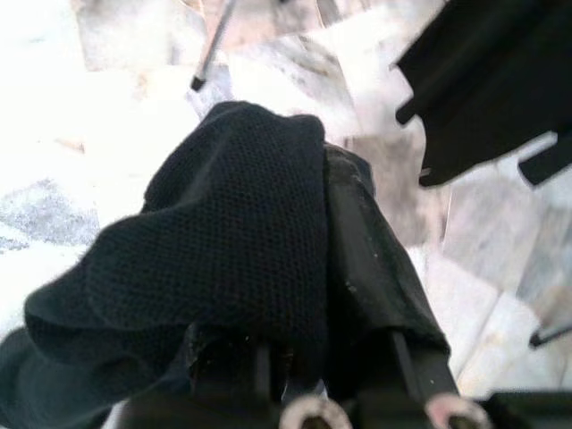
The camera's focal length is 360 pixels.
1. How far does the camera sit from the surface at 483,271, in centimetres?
92.2 centimetres
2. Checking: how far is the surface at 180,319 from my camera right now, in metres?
0.061 metres
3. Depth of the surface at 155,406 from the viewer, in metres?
0.052 metres
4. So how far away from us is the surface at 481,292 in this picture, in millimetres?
907 millimetres
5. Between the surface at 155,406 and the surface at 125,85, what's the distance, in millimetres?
931 millimetres
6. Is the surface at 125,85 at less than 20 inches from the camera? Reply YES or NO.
NO
